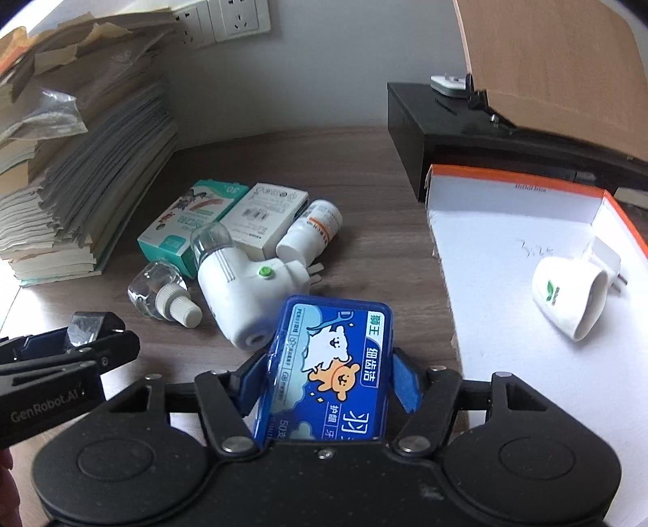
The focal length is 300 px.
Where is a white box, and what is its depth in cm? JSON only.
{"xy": [259, 220], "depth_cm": 25.0}
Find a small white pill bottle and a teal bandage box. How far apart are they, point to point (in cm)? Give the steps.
Small white pill bottle: at (316, 227), depth ≈ 23.3 cm
Teal bandage box: at (207, 200), depth ≈ 27.0 cm
Difference across the image ≈ 11.3 cm
Depth difference = 27.0 - 23.3 = 3.7 cm
Total distance = √(difference across the image² + depth difference²) = √(11.3² + 3.7²) = 11.9 cm
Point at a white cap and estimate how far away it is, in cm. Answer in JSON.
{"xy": [174, 304], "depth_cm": 20.3}
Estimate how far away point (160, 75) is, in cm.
34.4
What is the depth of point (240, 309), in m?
0.172
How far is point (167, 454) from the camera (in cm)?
4.8
